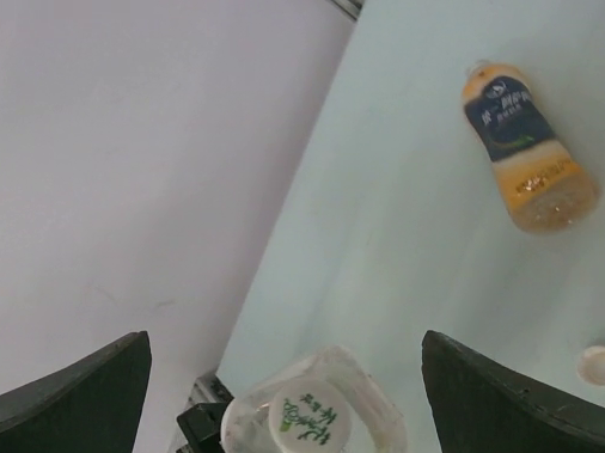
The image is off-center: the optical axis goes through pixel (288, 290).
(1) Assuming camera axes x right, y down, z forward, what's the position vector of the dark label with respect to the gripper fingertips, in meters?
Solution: (0.202, -0.142, 0.248)
